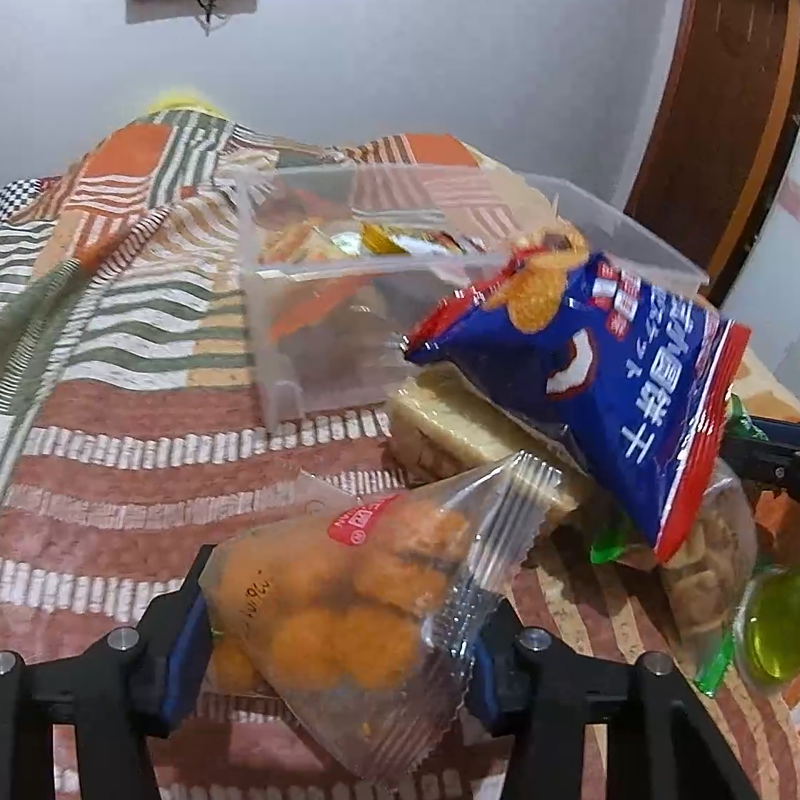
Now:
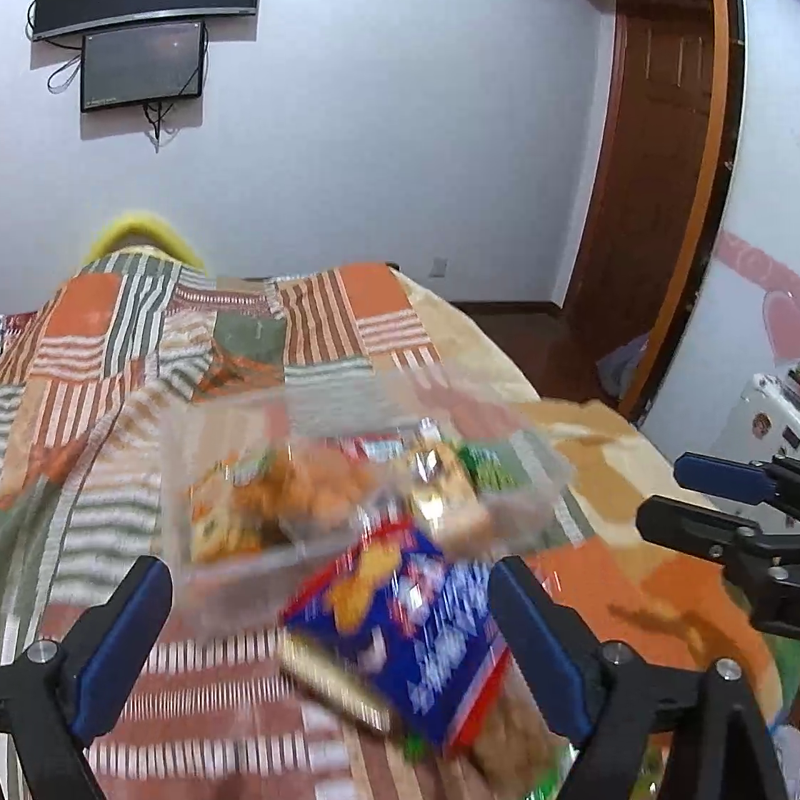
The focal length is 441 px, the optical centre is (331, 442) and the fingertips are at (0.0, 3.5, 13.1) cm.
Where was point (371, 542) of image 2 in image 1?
[529, 255]
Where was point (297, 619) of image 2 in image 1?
[440, 338]
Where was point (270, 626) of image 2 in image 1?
[363, 406]
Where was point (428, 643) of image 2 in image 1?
[643, 352]
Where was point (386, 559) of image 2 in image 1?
[569, 257]
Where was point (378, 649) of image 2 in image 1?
[581, 347]
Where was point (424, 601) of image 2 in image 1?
[630, 296]
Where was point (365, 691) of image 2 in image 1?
[537, 445]
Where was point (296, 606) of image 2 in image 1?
[434, 325]
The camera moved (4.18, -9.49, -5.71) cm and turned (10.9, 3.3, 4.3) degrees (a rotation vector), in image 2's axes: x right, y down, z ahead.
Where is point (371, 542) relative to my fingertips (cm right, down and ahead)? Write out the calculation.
Match in image 1: (529, 255)
Lens distortion: too large to triangulate
Depth: about 20.9 cm
Right of the camera = (x - centre x) * depth / focal length = (371 - 331) * 20.9 / 441 = 1.9 cm
Down from the camera = (y - centre y) * depth / focal length = (542 - 442) * 20.9 / 441 = 4.7 cm
Offset = (right, down, depth) - fingertips = (1.9, 4.7, 20.9) - (0.0, 3.5, 13.1) = (1.9, 1.2, 7.8) cm
Between the fingers? no
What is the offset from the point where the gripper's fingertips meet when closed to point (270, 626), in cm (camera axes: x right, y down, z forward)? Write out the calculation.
Match in image 1: (363, 406)
Lens distortion: too large to triangulate
Depth: about 25.4 cm
Right of the camera: about -3.8 cm
Down from the camera: about 11.4 cm
Offset = (right, down, depth) - fingertips = (-3.8, 11.4, 25.4) - (0.0, 3.5, 13.1) = (-3.8, 7.9, 12.3) cm
Between the fingers? no
